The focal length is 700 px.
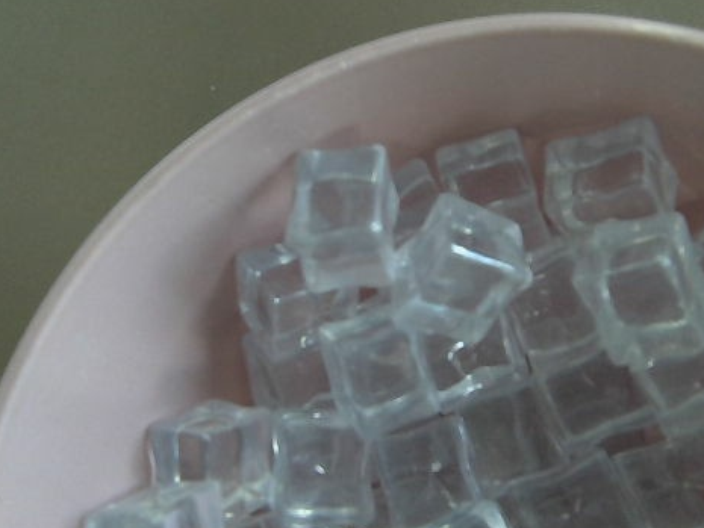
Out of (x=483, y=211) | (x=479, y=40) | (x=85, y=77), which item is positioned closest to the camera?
(x=479, y=40)

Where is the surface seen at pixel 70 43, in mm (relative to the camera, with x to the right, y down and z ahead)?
(-102, -80, 263)

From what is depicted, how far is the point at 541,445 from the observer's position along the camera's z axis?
16.3 centimetres

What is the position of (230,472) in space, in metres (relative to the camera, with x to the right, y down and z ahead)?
(-0.027, 0.047, 0.160)

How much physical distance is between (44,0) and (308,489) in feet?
0.692

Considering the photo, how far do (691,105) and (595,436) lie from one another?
7.7cm

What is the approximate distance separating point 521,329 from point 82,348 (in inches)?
3.72

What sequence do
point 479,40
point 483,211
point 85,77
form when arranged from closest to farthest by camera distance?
point 479,40, point 483,211, point 85,77

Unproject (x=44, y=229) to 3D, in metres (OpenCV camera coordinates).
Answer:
(-0.104, -0.012, 0.246)

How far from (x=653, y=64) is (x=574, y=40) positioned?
17 mm

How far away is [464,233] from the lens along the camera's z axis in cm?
15.6

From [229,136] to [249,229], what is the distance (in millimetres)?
30

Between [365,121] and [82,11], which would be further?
[82,11]

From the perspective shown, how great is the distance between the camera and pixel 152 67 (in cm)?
25.7

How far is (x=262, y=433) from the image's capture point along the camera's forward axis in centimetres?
16.3

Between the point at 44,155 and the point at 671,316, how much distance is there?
8.31 inches

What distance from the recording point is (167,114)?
0.251m

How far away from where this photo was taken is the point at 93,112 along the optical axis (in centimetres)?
25.5

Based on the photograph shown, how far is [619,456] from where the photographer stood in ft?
0.524

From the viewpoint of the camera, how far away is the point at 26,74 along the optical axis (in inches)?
10.31

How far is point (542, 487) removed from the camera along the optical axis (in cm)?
16.0

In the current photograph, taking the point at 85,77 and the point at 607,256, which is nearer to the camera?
the point at 607,256

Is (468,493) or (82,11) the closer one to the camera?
(468,493)
